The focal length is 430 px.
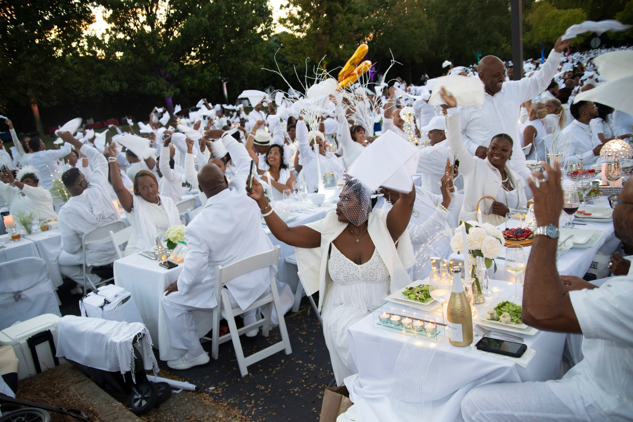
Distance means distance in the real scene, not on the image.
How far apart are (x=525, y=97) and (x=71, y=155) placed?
8.48 metres

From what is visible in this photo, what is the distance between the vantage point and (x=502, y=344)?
1.85 meters

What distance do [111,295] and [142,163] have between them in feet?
16.0

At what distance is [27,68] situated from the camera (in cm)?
1800

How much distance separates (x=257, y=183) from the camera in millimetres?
2977

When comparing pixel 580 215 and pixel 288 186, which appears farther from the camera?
pixel 288 186

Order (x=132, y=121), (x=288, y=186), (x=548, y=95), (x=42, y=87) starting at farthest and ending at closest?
(x=132, y=121) > (x=42, y=87) > (x=548, y=95) > (x=288, y=186)

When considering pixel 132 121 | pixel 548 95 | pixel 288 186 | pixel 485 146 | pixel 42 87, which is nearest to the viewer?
pixel 485 146

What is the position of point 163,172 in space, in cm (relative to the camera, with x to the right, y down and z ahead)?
(-238, -60, 669)

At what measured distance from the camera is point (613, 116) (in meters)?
6.37

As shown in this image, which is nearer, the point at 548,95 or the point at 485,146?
the point at 485,146

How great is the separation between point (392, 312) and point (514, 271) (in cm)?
73

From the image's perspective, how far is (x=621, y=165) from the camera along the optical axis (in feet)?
14.1

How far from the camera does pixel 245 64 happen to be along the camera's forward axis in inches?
1008

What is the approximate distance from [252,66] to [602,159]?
23.3 m

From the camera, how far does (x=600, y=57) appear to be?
1.66 m

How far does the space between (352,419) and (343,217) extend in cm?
129

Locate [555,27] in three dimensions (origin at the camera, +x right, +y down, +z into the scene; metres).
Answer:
(4.72, -3.62, 8.51)

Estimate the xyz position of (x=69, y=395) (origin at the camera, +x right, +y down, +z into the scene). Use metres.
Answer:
(-1.76, 1.32, 3.08)

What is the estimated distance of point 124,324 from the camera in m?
3.37

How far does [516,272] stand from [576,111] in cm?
471

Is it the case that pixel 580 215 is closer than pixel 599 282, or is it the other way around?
pixel 599 282

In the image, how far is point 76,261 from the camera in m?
5.69
